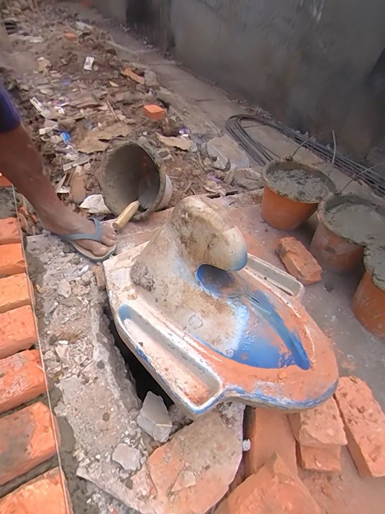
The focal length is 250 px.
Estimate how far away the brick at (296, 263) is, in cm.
77.7
